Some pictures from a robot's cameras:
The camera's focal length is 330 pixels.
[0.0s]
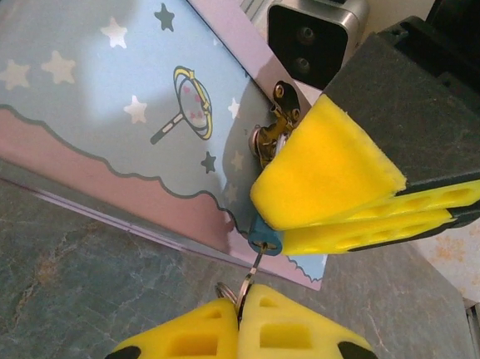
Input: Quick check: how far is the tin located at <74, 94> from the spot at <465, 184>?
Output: 9.8 cm
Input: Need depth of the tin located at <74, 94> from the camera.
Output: 6.8 cm
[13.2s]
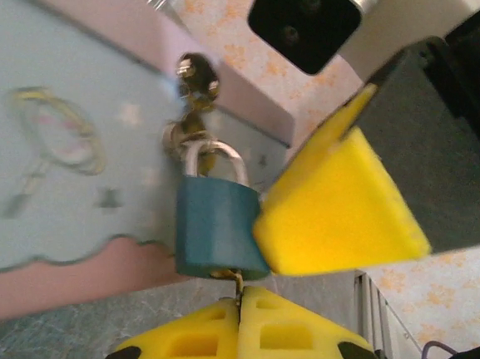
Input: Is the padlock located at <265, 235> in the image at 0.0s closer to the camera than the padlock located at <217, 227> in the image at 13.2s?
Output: no
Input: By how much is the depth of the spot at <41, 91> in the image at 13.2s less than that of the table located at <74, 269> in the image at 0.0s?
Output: 12.1 cm
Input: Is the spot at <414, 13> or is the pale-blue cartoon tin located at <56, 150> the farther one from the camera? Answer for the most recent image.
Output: the spot at <414, 13>
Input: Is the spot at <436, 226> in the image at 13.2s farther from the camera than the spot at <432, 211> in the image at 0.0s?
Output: no
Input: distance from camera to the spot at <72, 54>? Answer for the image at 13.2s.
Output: 7.4 cm
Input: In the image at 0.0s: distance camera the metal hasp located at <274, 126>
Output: 12.4 cm
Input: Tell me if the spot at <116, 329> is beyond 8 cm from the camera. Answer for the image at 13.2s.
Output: yes
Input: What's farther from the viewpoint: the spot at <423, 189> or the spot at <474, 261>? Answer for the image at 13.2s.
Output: the spot at <474, 261>
